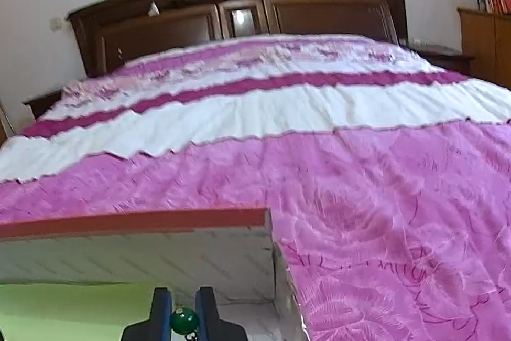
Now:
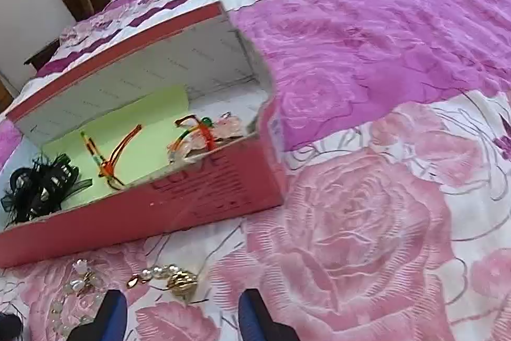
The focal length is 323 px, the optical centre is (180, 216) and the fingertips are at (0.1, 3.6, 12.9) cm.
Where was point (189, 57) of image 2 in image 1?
[192, 262]
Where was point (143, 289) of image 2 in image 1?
out of view
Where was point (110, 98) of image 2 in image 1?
[70, 271]
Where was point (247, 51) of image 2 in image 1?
[278, 273]
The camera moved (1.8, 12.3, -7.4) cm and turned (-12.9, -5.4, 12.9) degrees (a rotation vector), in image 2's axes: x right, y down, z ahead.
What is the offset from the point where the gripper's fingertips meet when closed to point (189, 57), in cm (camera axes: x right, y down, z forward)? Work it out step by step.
Match in image 1: (192, 262)
Lens distortion: too large to triangulate
Estimated depth ≈ 26.3 cm
Right of the camera ≈ 0.8 cm
Down from the camera ≈ -14.2 cm
Offset = (right, down, depth) - fingertips = (0.8, -14.2, 26.3) - (0.1, 3.6, 12.9) = (0.7, -17.8, 13.4) cm
Between the fingers? no
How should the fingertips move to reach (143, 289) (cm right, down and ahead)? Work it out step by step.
Match in image 1: out of view, so can't triangulate
Estimated depth ≈ 18.9 cm
Right of the camera ≈ -2.3 cm
Down from the camera ≈ 4.4 cm
Offset = (right, down, depth) - fingertips = (-2.3, 4.4, 18.9) - (0.1, 3.6, 12.9) = (-2.4, 0.8, 6.0) cm
Between the fingers? no
